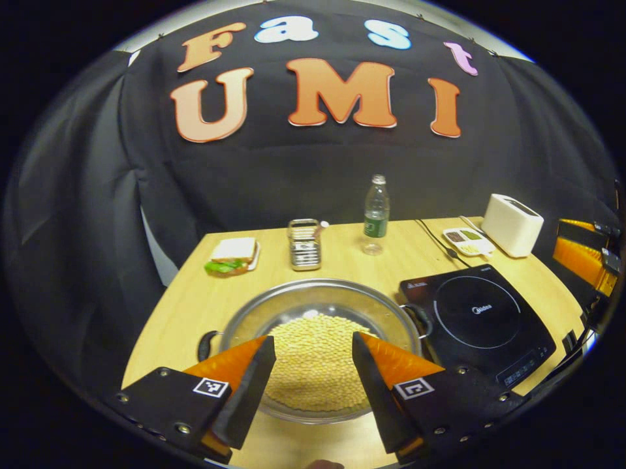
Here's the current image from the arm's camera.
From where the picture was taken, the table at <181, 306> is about 38 cm away.
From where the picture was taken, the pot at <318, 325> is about 32 cm away.
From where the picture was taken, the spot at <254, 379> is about 8 cm away.
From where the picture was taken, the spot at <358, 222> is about 79 cm away.
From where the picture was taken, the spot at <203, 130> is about 56 cm away.
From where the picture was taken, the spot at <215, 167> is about 66 cm away.
